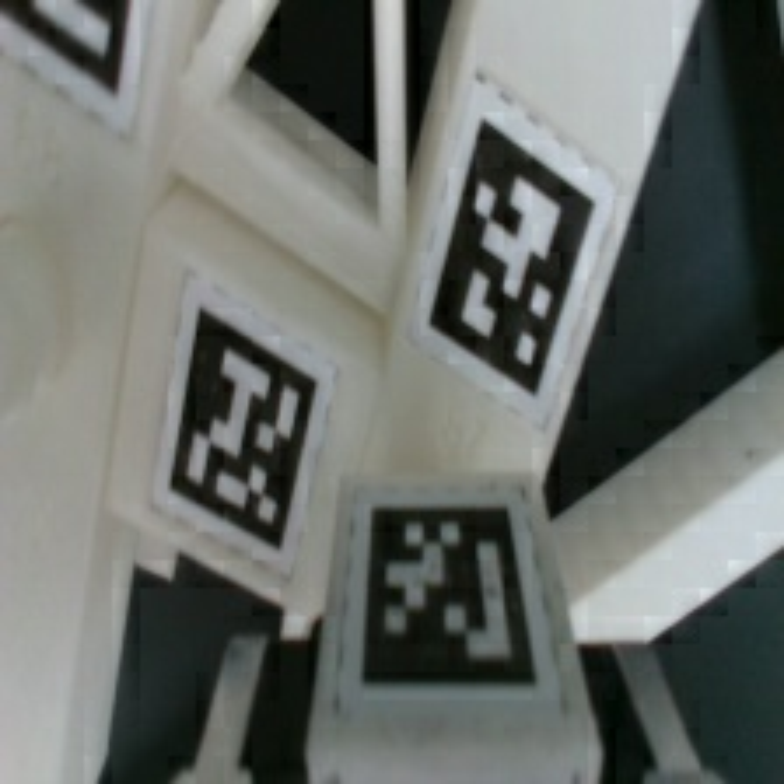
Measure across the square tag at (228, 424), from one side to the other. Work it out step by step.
True size: about 2.6 cm
Edge pixels: (169, 413), (320, 441)
Apparent size = sqrt((320 - 169)^2 + (441 - 413)^2) = 154 px
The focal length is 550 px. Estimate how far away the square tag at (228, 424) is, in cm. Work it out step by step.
Distance from the camera = focal length * true size / apparent size = 550 * 2.6 / 154 = 9.3 cm
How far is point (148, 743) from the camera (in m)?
0.23
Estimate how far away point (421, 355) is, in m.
0.09
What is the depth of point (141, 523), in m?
0.10
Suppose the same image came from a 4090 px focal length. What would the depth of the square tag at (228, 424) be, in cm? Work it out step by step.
Distance from the camera = focal length * true size / apparent size = 4090 * 2.6 / 154 = 69.1 cm
